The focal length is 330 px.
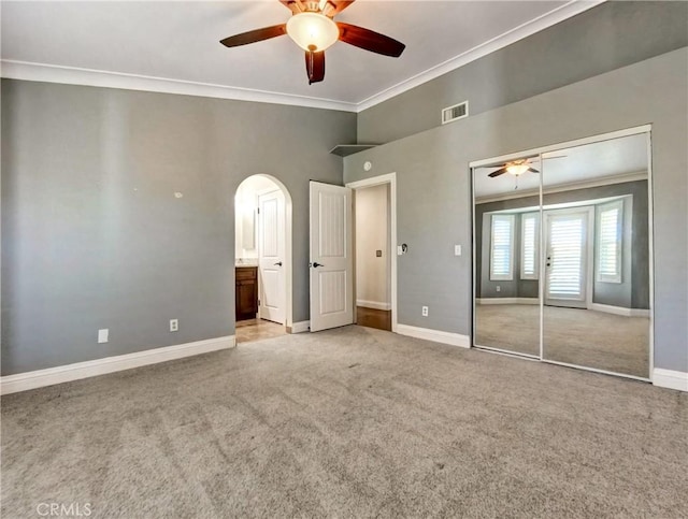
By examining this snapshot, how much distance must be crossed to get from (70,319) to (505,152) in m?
4.71

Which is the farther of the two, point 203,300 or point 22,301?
point 203,300

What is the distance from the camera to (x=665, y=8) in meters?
2.77

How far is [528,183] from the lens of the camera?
3506 millimetres

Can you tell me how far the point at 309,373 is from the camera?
3127 mm

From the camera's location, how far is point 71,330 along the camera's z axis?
126 inches

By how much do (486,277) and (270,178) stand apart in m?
3.05

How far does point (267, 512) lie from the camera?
1447 millimetres

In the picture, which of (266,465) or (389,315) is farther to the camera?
(389,315)

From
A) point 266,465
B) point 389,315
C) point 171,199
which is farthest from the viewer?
point 389,315

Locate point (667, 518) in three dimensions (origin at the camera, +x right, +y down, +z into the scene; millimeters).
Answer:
(1357, 1089, 1392)

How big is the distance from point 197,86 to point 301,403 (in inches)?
144

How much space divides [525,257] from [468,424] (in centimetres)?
215

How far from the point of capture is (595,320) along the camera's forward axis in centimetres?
322

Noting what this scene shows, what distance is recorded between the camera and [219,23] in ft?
9.75

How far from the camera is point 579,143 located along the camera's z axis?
10.1 ft

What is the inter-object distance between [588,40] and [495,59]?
0.88 metres

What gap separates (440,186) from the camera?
13.5 ft

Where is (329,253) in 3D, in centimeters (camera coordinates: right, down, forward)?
(-22, -10, 492)

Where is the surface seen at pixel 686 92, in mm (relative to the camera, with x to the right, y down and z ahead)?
(2647, -1288, 2561)

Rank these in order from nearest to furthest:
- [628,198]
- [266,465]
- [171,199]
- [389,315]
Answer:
[266,465]
[628,198]
[171,199]
[389,315]

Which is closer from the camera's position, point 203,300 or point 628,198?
point 628,198

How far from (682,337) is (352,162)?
13.6 ft
